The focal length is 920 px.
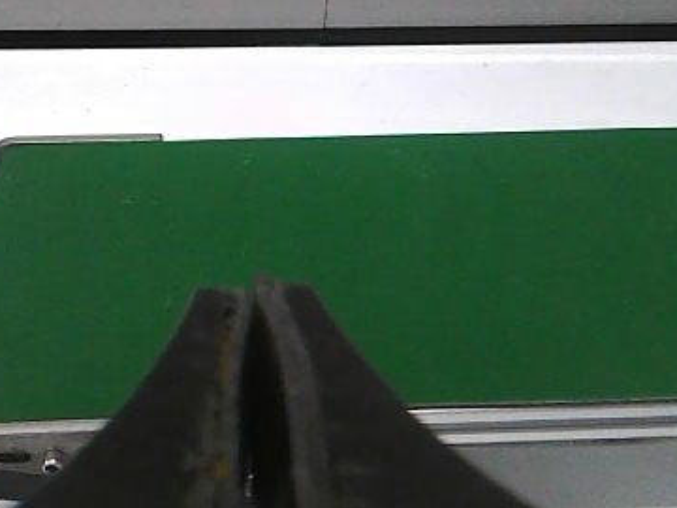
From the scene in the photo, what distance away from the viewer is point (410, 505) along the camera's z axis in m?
0.071

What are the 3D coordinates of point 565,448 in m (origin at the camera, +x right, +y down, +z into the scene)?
(0.084, 0.071, 0.370)

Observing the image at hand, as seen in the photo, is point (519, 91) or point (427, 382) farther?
point (519, 91)

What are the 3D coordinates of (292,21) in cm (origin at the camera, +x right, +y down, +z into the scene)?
(-3.0, -15.4, 60.1)

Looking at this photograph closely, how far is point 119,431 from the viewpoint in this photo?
80 mm

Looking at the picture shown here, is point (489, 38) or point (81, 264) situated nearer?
point (81, 264)

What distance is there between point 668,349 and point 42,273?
9.52 inches

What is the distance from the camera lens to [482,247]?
1.295ft

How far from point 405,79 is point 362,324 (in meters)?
0.266

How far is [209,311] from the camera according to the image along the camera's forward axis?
10.6 cm

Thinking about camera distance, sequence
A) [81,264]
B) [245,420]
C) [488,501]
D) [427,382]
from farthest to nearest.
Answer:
1. [81,264]
2. [427,382]
3. [245,420]
4. [488,501]

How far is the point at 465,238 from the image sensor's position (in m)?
0.398

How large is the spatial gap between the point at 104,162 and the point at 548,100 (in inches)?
11.57

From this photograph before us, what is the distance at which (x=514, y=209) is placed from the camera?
0.411m

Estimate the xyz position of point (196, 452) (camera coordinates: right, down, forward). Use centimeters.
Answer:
(-1.2, 1.6, 7.6)

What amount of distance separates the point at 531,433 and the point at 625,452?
0.178ft

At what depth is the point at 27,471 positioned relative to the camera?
323mm

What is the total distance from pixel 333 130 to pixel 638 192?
18.8 cm

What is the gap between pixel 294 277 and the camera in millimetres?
376

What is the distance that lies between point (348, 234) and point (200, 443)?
0.318 m

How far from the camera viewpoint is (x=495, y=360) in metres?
0.355

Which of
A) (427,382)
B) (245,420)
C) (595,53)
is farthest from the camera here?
(595,53)

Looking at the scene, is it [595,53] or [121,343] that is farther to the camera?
[595,53]
